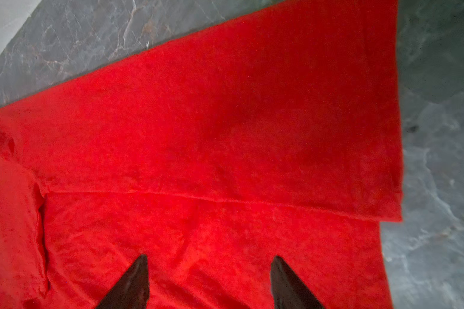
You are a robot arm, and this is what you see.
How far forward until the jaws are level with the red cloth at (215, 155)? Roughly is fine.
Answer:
Estimated 9 centimetres.
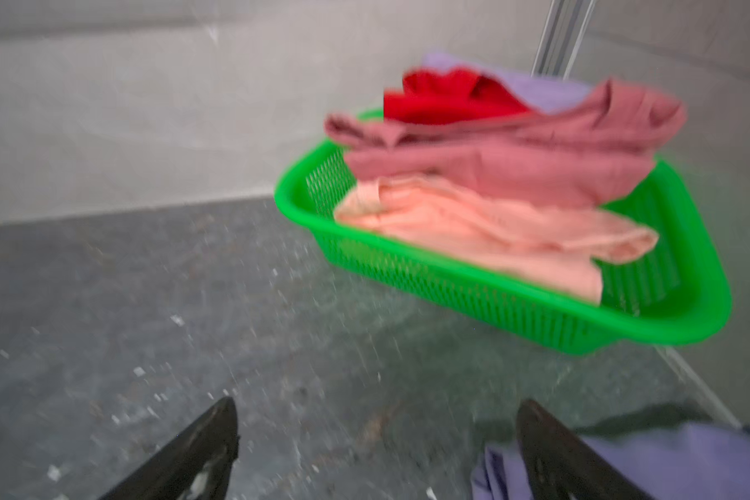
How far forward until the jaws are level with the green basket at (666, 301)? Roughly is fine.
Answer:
Estimated 10 centimetres.
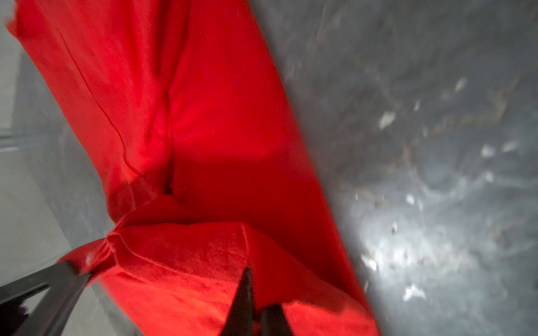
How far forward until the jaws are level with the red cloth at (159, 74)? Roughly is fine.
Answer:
Estimated 8 centimetres.
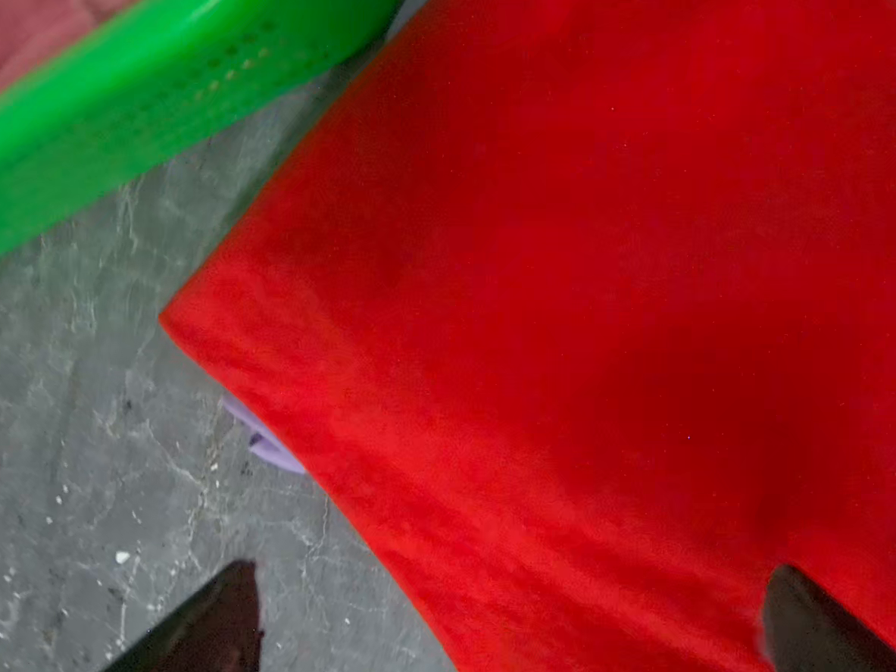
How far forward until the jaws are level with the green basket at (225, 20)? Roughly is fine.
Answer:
Estimated 6 centimetres.
